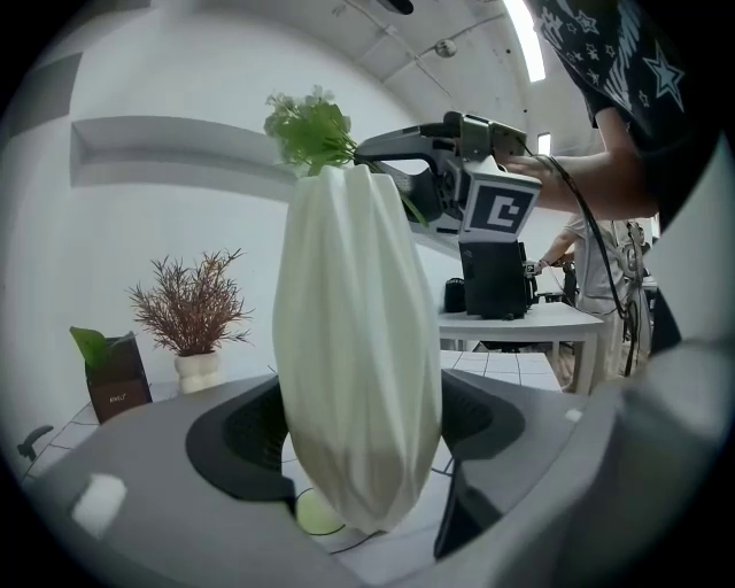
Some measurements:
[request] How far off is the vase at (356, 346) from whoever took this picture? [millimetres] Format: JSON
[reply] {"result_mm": 70}
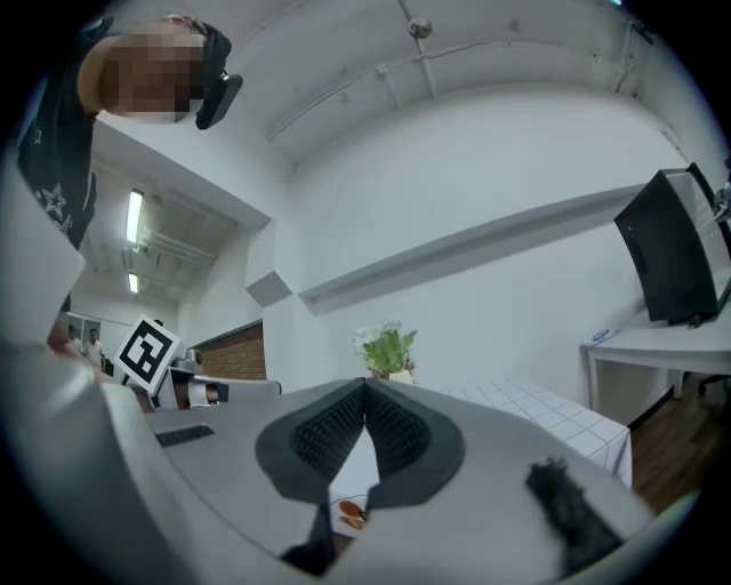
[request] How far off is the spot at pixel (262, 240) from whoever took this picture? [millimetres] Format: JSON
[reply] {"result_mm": 1121}
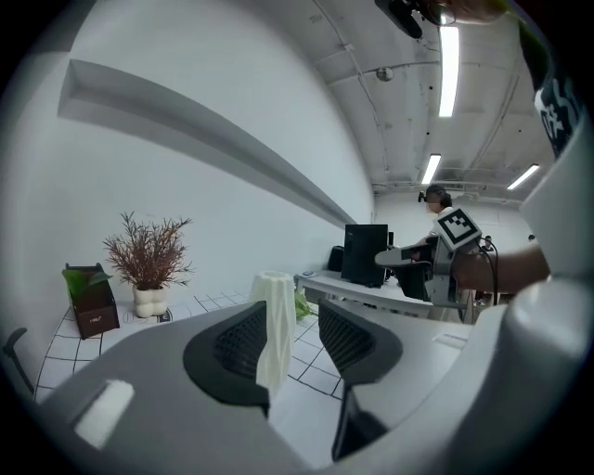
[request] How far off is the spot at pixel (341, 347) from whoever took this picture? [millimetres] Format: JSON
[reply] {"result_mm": 81}
